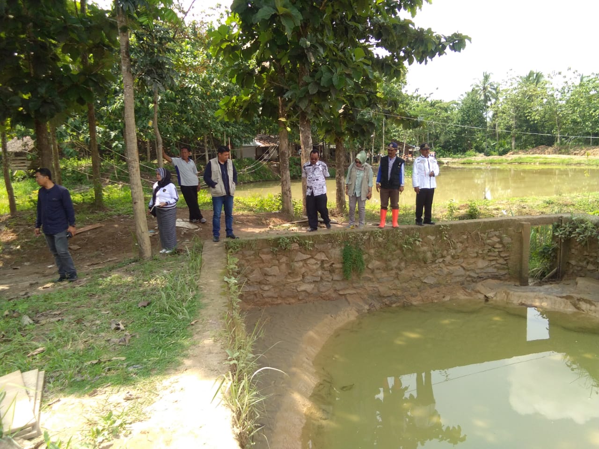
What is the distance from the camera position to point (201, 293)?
14.6 ft

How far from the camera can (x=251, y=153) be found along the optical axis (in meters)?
28.2

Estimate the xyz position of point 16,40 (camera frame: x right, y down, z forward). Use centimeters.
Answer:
(-484, -315, 666)

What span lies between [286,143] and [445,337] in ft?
17.9

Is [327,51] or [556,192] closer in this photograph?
[327,51]

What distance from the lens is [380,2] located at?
306 inches

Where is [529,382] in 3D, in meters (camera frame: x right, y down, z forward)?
(2.83, 1.95, 4.80)

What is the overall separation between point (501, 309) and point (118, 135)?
17.5 metres

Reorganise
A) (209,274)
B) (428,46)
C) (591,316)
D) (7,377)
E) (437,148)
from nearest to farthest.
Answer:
(7,377), (209,274), (591,316), (428,46), (437,148)

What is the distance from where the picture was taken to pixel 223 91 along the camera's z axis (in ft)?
59.9

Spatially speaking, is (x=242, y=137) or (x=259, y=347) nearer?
(x=259, y=347)

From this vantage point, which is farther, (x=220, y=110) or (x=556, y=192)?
(x=556, y=192)

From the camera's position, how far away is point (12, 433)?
7.20 feet

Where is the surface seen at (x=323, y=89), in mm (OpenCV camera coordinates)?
(393, -2246, 6480)

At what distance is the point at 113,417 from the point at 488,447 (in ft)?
11.0

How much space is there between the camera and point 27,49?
6.75m

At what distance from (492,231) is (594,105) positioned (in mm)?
34901

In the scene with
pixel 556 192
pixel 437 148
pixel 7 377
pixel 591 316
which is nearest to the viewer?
pixel 7 377

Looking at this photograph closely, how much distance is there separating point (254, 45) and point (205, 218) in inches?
144

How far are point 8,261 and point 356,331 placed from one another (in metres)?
6.27

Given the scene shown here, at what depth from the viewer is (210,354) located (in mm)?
3156

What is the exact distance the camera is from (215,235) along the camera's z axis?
654 centimetres

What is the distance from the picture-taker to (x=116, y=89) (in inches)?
429
